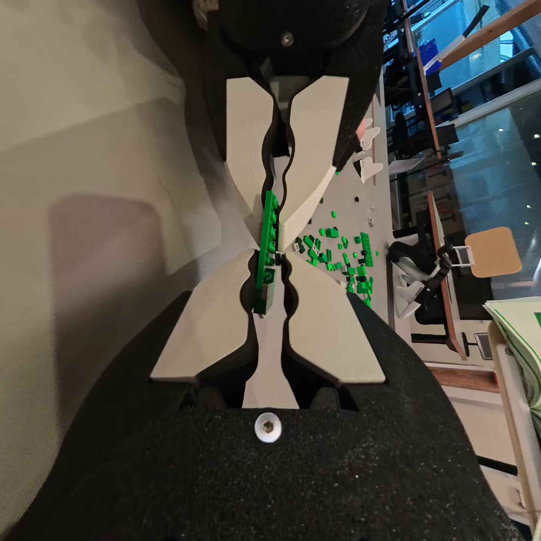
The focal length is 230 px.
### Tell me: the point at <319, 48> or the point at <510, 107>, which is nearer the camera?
the point at <319, 48>

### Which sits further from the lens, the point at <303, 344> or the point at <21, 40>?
the point at <21, 40>

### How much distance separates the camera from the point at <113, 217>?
123 mm

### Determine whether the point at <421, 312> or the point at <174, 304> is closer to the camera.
the point at <174, 304>

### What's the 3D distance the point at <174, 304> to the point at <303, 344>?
50 mm

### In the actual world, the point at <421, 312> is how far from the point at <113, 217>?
2558 mm

